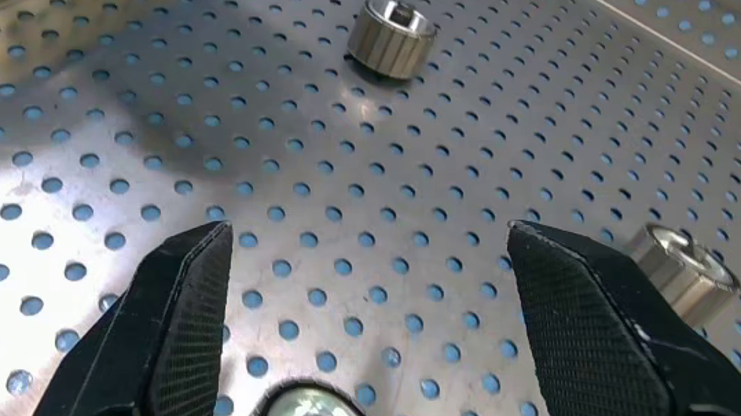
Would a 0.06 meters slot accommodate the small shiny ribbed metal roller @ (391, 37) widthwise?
yes
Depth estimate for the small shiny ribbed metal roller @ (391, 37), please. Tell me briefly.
Approximately 0.223 meters.
